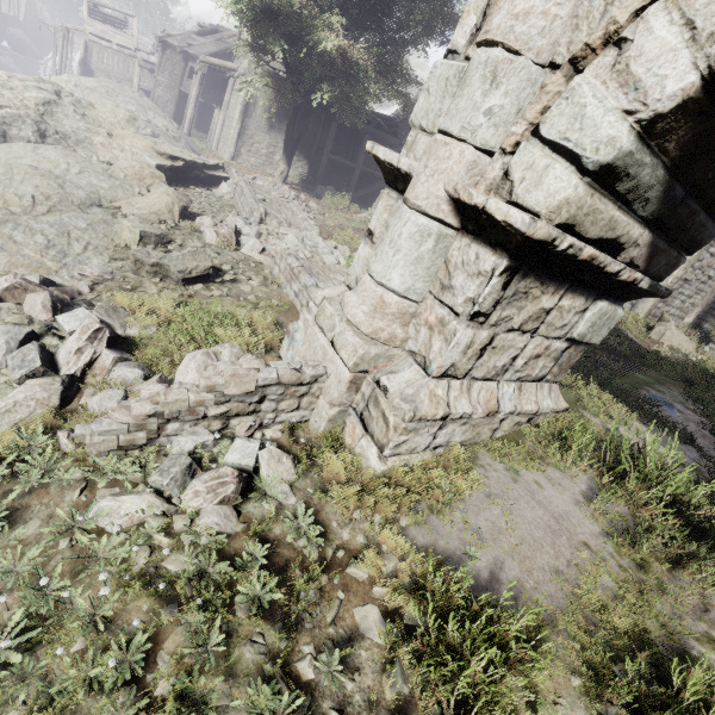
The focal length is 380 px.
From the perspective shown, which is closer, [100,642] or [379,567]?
[100,642]

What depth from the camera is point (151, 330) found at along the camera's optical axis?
491 cm

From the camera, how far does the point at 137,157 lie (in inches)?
449

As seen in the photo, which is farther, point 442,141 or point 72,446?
point 72,446

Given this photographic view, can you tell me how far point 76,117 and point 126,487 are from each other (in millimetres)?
15248

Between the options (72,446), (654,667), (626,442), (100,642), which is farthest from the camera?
(626,442)

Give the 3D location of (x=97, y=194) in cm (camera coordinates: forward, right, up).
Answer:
(866, -604, 378)

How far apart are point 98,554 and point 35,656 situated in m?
0.57

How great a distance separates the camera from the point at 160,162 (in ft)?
37.8

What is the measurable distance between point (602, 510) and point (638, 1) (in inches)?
159

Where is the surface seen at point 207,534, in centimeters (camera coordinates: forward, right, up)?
(286, -112, -132)

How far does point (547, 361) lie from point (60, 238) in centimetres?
780

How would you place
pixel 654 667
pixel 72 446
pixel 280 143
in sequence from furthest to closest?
pixel 280 143 → pixel 72 446 → pixel 654 667

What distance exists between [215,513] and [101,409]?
178 cm

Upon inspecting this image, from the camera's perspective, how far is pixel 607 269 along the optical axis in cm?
340

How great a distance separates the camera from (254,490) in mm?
3374

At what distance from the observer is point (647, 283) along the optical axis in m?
3.94

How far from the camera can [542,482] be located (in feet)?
13.4

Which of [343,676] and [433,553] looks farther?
[433,553]

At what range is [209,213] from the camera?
1035 cm

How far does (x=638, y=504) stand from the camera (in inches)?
156

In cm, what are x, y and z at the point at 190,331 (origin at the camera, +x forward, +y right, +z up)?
(492, -218, 34)

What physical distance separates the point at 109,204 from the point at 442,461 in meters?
9.12
